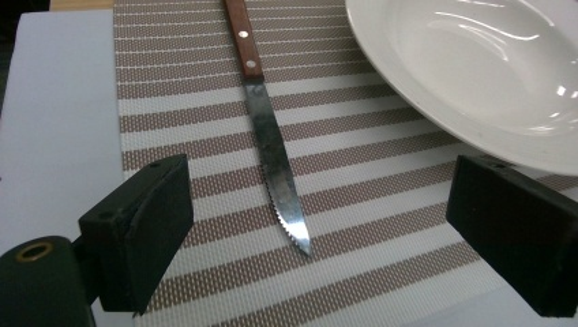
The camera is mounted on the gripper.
Which of the surface at (494, 314) or the surface at (338, 63) is the shorter distance from the camera? -> The surface at (494, 314)
How much more depth does the white plate at (479, 70) have than the surface at (180, 79)? -> 4.1 centimetres
Report the point-to-point distance between the surface at (494, 314) and the white plate at (479, 70). -> 17.1 centimetres
Tell me the distance between the camera and the surface at (540, 247). -> 6.9 centimetres
Not the pixel distance, the real one: how far is the surface at (338, 63) from the surface at (180, 79)? -> 10.8 centimetres
